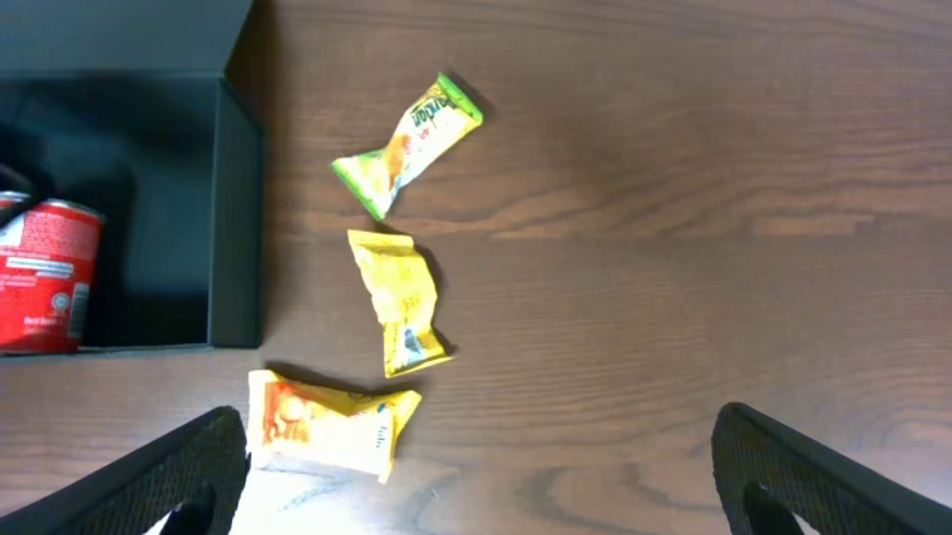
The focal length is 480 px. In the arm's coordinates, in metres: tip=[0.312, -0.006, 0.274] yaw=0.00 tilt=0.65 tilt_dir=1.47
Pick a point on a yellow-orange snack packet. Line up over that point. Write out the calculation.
Yellow-orange snack packet: at (319, 424)
Going straight down, the gripper lands at: (443, 389)
Offset right in the picture ~ -0.084 m
Offset up in the picture ~ -0.022 m
Picture right, in the arm's axes = (cos(yaw), sin(yaw)) = (cos(0.00), sin(0.00)) = (1.000, 0.000)
Picture up, in the arm's axes = (-sin(yaw), cos(yaw)) = (0.000, 1.000)
Move = offset right * picture right + offset up * picture up = -0.084 * (1.000, 0.000) + (-0.022) * (0.000, 1.000) = (-0.084, -0.022) m
Goal = tip + move = (0.312, -0.006) + (-0.084, -0.022) = (0.228, -0.028) m
Distance to move = sqrt((-0.084)**2 + (-0.022)**2) = 0.087 m
Lined up before moving (within 0.02 m)? 0.087 >= 0.02, so no
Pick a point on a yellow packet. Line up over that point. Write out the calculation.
Yellow packet: at (394, 272)
Going straight down, the gripper lands at: (443, 389)
Offset right in the picture ~ -0.037 m
Offset up in the picture ~ 0.084 m
Picture right, in the arm's axes = (cos(yaw), sin(yaw)) = (cos(0.00), sin(0.00)) = (1.000, 0.000)
Picture up, in the arm's axes = (-sin(yaw), cos(yaw)) = (0.000, 1.000)
Move = offset right * picture right + offset up * picture up = -0.037 * (1.000, 0.000) + 0.084 * (0.000, 1.000) = (-0.037, 0.084) m
Goal = tip + move = (0.312, -0.006) + (-0.037, 0.084) = (0.275, 0.078) m
Distance to move = sqrt((-0.037)**2 + 0.084**2) = 0.092 m
Lined up before moving (within 0.02 m)? 0.092 >= 0.02, so no
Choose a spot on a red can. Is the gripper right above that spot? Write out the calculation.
Red can: at (51, 237)
Going straight down, the gripper lands at: (443, 389)
Offset right in the picture ~ -0.256 m
Offset up in the picture ~ 0.095 m
Picture right, in the arm's axes = (cos(yaw), sin(yaw)) = (cos(0.00), sin(0.00)) = (1.000, 0.000)
Picture up, in the arm's axes = (-sin(yaw), cos(yaw)) = (0.000, 1.000)
Move = offset right * picture right + offset up * picture up = -0.256 * (1.000, 0.000) + 0.095 * (0.000, 1.000) = (-0.256, 0.095) m
Goal = tip + move = (0.312, -0.006) + (-0.256, 0.095) = (0.056, 0.089) m
Distance to move = sqrt((-0.256)**2 + 0.095**2) = 0.273 m
Lined up (within 0.02 m)? 0.273 >= 0.02, so no
